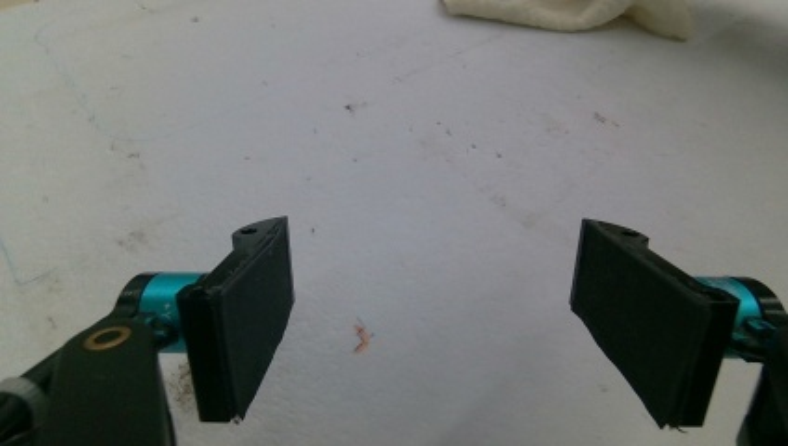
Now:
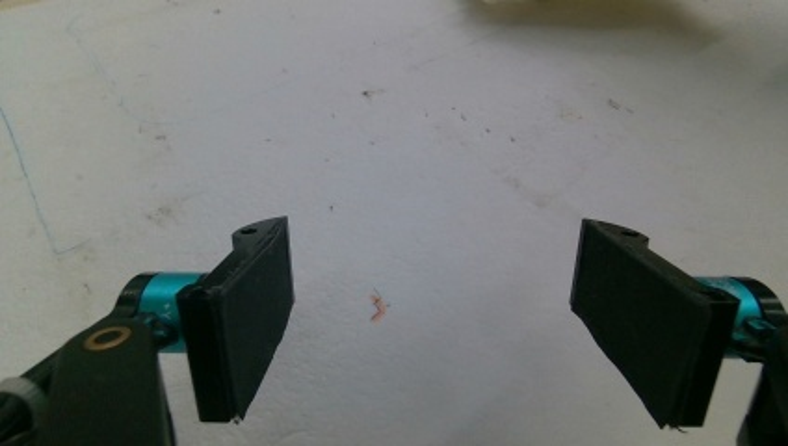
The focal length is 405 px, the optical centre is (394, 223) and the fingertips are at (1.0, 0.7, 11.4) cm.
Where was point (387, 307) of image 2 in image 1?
[371, 335]
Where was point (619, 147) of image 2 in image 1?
[607, 163]
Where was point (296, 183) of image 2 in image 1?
[276, 203]
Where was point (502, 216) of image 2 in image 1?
[489, 237]
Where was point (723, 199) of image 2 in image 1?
[712, 216]
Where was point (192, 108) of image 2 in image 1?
[167, 124]
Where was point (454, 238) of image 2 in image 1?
[440, 262]
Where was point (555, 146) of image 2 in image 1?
[541, 162]
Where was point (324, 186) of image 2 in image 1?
[305, 207]
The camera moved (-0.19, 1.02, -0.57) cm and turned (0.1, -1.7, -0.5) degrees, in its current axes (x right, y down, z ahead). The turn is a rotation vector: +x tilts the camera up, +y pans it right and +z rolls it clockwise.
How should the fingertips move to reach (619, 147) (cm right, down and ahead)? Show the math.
Same point in image 1: (607, 163)
Lens distortion: small
Without the rotation = (607, 163) rotated by (-0.1, 1.7, 0.5) degrees = (623, 165)
Shift in y = 165 - 147 = 18 px
Pixels from centre = 165 - 223 = -58 px
Depth = (focal length · move down - pixels from centre · move ahead) / shift = (405 · 1.02 - (-58) · (-0.57)) / 18 = (413.1 - 33.06) / 18 = 380.04 / 18 = 21.1 cm
Right of the camera ≈ 11.9 cm
Down from the camera ≈ -4.0 cm
From the fingertips = (right, down, depth) - fingertips = (11.9, -4.0, 21.1) - (1.0, 0.7, 11.4) = (10.9, -4.7, 9.7) cm
If I closed now, would that point be between the fingertips? no
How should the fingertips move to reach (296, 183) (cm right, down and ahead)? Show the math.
Same point in image 1: (276, 203)
Lens distortion: small
Without the rotation = (276, 203) rotated by (-0.1, 1.7, 0.5) degrees = (289, 203)
Shift in y = 203 - 183 = 20 px
Pixels from centre = 203 - 223 = -20 px
Depth = (focal length · move down - pixels from centre · move ahead) / shift = (405 · 1.02 - (-20) · (-0.57)) / 20 = (413.1 - 11.4) / 20 = 401.7 / 20 = 20.1 cm
Right of the camera = (x - centre x) · depth / focal length = (296 - 394) · 20.1 / 405 = -4.9 cm
Down from the camera = (y - centre y) · depth / focal length = (183 - 223) · 20.1 / 405 = -2.0 cm
From the fingertips = (right, down, depth) - fingertips = (-4.9, -2.0, 20.1) - (1.0, 0.7, 11.4) = (-5.9, -2.7, 8.7) cm
If I closed now, would that point be between the fingertips? no
